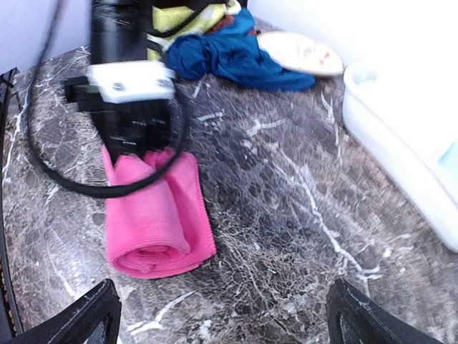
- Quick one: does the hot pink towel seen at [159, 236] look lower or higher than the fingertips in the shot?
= higher
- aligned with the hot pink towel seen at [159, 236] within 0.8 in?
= no
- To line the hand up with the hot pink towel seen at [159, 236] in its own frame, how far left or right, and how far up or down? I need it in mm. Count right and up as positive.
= -44, -22
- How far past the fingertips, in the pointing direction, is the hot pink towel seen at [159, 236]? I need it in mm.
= 65
